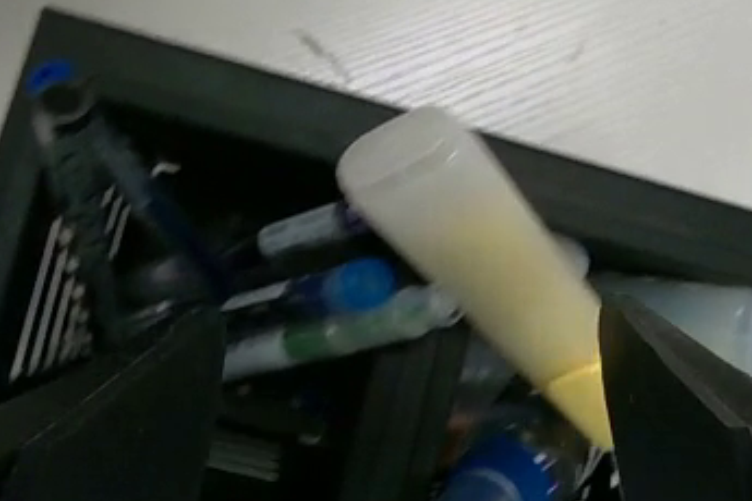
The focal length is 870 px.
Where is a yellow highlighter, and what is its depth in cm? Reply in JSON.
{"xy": [419, 175], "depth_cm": 14.2}
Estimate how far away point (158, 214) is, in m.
0.188
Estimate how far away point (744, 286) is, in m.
0.200
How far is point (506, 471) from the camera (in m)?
0.185
